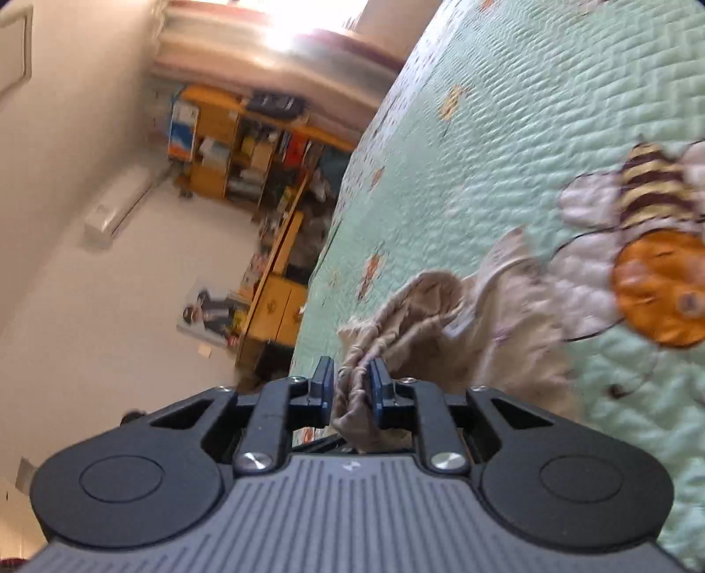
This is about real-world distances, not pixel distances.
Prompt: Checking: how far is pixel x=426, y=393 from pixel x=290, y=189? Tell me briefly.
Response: Close to 2.59 m.

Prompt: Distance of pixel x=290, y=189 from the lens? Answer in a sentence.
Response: I'd estimate 2.48 m.

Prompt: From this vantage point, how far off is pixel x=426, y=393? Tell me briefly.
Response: 0.09 m or so.

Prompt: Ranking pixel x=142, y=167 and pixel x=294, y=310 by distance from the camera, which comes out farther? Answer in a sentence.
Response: I think pixel x=142, y=167.

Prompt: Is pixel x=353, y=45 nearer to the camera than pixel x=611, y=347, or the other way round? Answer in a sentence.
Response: The nearer one is pixel x=611, y=347.

